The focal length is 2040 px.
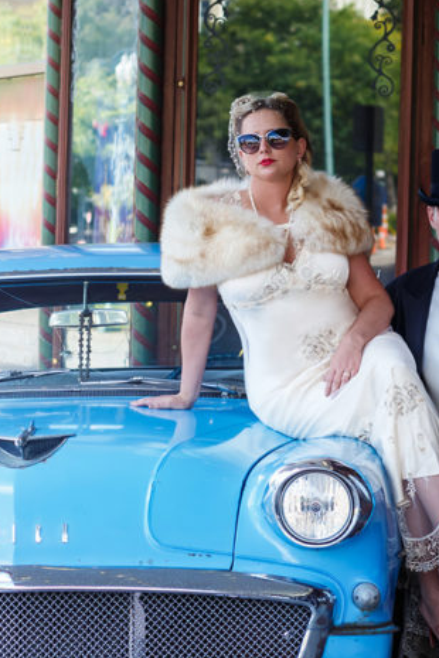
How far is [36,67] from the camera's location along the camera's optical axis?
11971 mm

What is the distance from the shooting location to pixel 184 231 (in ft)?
18.9

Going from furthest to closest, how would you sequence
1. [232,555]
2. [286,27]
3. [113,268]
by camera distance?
1. [286,27]
2. [113,268]
3. [232,555]

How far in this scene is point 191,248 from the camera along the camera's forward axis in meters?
5.74

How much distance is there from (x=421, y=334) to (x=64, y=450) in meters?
1.14

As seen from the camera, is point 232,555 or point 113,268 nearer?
point 232,555

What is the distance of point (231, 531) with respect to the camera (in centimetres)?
496

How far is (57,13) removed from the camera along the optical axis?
11.3 meters

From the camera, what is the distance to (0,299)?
6301 mm

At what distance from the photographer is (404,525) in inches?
208

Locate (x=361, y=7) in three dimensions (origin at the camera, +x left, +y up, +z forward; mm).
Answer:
(-706, 1595, 10124)

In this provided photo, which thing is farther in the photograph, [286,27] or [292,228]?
[286,27]

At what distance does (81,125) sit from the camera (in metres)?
11.2

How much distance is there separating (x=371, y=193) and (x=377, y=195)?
34 mm

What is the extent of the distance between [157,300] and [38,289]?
14.5 inches

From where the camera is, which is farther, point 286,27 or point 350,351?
point 286,27

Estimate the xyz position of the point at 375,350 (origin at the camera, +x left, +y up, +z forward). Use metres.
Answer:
(-0.42, -0.06, 5.46)

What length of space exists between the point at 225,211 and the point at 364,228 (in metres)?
0.39

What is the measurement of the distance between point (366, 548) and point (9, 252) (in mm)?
1970

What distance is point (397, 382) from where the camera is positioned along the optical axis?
538cm

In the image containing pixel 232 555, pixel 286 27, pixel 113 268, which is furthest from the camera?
pixel 286 27

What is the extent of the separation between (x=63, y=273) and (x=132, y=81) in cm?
443

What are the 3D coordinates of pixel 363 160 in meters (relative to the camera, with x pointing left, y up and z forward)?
(-0.72, 0.85, 10.31)
